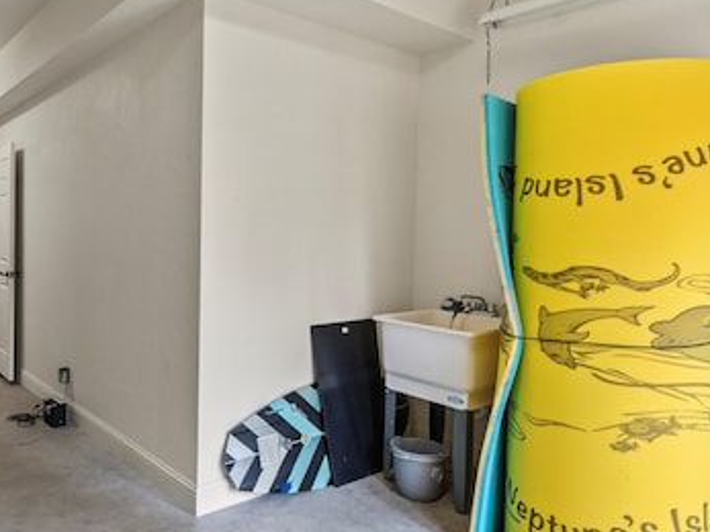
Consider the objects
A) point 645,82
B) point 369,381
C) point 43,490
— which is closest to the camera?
point 645,82

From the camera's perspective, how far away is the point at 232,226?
9.62 feet

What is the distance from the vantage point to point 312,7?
9.99ft

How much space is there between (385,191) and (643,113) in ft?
5.21

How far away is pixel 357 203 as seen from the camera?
3563 mm

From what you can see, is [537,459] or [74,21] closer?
[537,459]

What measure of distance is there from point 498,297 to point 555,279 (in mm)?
988

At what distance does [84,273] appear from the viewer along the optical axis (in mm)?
3783

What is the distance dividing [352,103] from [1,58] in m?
3.23

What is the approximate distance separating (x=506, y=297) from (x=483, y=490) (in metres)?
0.85

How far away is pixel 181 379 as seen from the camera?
9.69 ft

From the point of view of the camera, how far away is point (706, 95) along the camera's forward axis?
7.93 ft

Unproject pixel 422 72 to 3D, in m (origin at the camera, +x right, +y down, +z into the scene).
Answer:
(0.40, -1.24, 3.90)

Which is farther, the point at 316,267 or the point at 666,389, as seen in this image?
the point at 316,267

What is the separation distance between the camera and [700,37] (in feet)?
9.52

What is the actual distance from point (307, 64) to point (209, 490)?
231 cm

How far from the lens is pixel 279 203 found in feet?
10.3

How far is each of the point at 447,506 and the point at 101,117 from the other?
10.1 feet

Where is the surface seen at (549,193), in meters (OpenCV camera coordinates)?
(0.76, -0.30, 2.61)

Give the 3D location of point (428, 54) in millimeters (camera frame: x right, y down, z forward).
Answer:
(435, -1343, 3854)

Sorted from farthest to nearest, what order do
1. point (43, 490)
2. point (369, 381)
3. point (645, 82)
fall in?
point (369, 381) > point (43, 490) > point (645, 82)

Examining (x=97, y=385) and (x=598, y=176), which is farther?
(x=97, y=385)

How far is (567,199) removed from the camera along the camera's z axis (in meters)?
2.56
